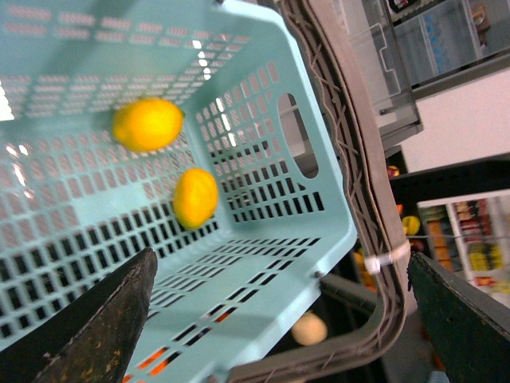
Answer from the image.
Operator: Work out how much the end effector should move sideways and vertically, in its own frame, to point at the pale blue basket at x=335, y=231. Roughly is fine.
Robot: 3 inches right; 6 inches down.
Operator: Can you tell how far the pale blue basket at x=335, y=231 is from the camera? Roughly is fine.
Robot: 15 inches.
